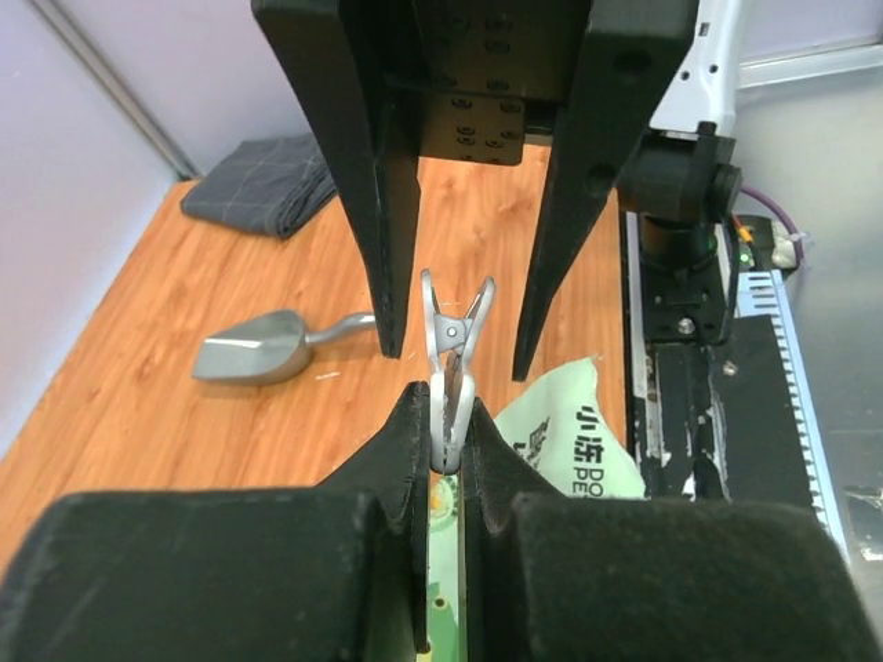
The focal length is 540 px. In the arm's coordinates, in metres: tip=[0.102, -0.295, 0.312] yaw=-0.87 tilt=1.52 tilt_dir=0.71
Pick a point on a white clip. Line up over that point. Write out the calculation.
White clip: at (455, 421)
Going straight down, the gripper lands at: (580, 608)
Error right in the picture ≈ 0.011 m, ignoring height (the point only appears left of the landing spot because of the viewpoint)
Error up in the picture ≈ -0.020 m, ignoring height (the point only appears above the landing spot because of the viewpoint)
Picture right, in the arm's axes = (cos(yaw), sin(yaw)) = (cos(-0.87), sin(-0.87)) = (0.645, -0.764)
Picture up, in the arm's axes = (-sin(yaw), cos(yaw)) = (0.764, 0.645)
Move = error right · picture right + error up · picture up = 0.011 · (0.645, -0.764) + (-0.020) · (0.764, 0.645) = (-0.008, -0.021) m
Target = tip + move = (0.102, -0.295) + (-0.008, -0.021) = (0.094, -0.316) m
Distance to move = √((-0.008)² + (-0.021)²) = 0.022 m
Lined up before moving (within 0.02 m)? 0.022 ≥ 0.02, so no
